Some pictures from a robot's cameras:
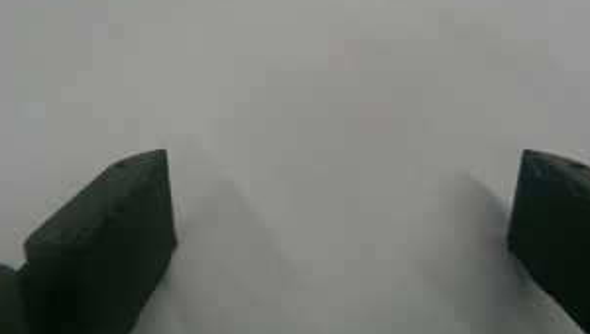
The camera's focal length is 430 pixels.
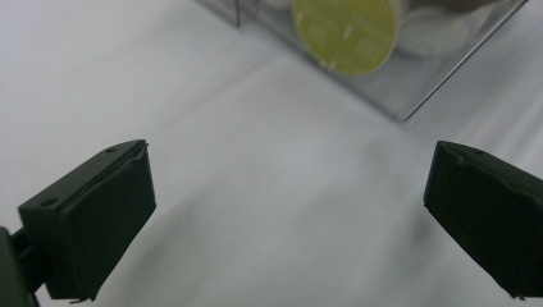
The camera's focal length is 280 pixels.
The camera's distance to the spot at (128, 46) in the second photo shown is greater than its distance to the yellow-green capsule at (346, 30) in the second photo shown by 3.9 cm.
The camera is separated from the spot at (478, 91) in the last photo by 14.5 cm.
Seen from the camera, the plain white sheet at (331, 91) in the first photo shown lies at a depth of 12.1 cm.
